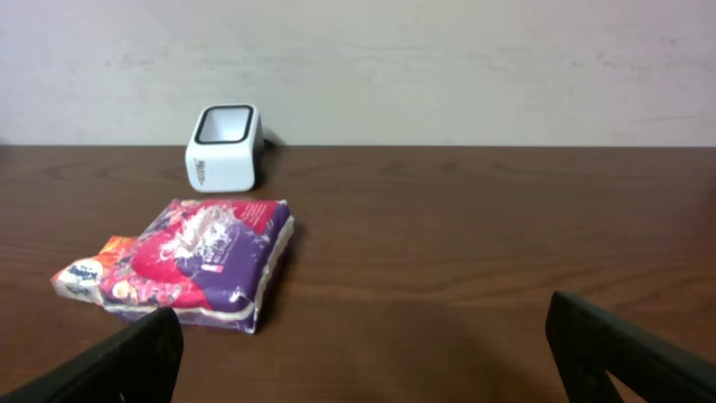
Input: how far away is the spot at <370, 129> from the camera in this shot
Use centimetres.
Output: 59.8 cm
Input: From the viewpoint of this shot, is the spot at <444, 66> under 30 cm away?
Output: no
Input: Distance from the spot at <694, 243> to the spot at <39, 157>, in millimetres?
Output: 930 mm
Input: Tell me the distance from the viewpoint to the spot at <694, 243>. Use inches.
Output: 14.8 in
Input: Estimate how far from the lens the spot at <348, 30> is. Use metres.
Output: 0.525 m
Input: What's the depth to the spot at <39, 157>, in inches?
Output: 24.1 in
